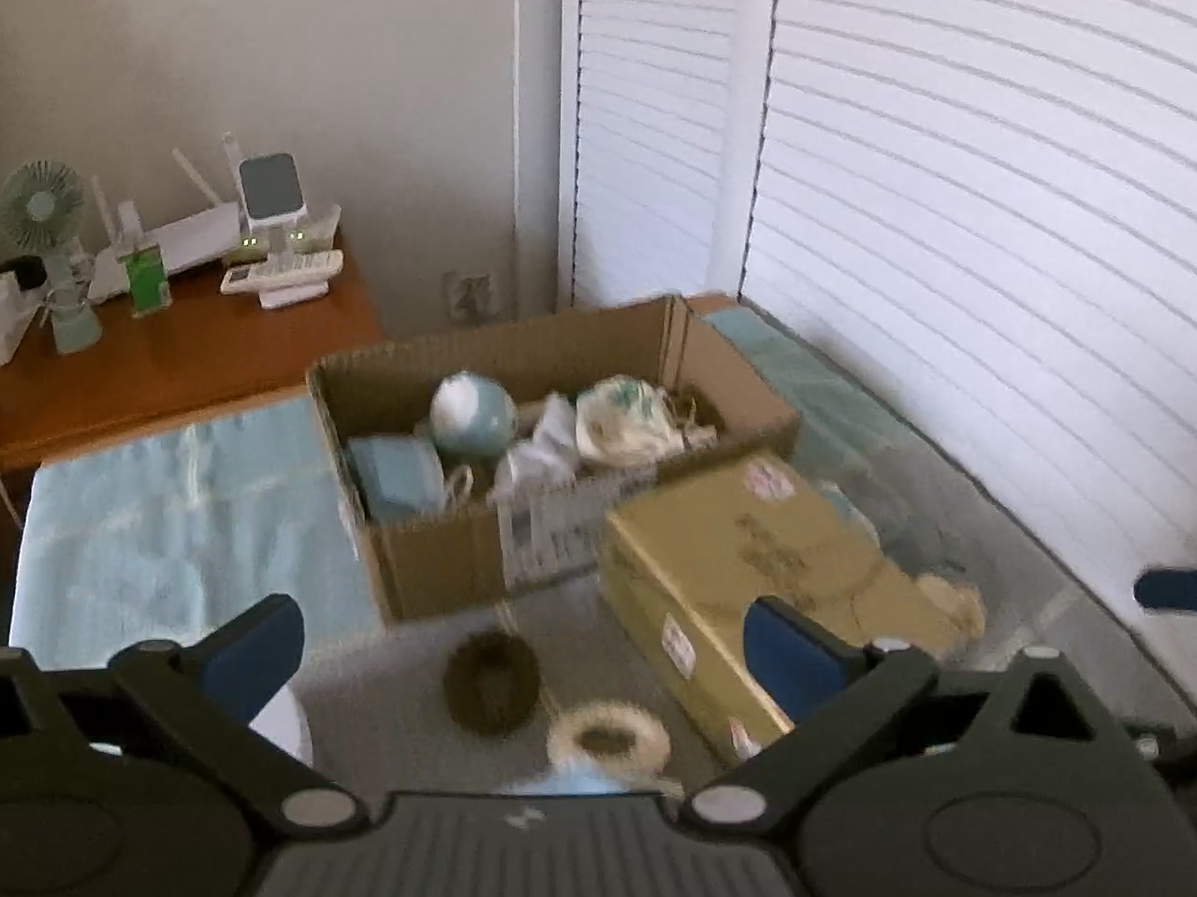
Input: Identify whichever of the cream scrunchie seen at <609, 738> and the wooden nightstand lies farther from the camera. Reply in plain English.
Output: Of the two, the cream scrunchie seen at <609, 738> and the wooden nightstand, the farther is the wooden nightstand.
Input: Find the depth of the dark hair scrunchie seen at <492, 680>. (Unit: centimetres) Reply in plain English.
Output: The camera depth at the dark hair scrunchie seen at <492, 680> is 28.5 centimeters.
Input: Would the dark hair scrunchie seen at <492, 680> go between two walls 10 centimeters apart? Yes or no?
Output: yes
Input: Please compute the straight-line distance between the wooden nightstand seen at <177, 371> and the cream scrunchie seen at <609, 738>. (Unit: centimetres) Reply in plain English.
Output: The 3D distance between the wooden nightstand and the cream scrunchie seen at <609, 738> comes to 52.4 centimeters.
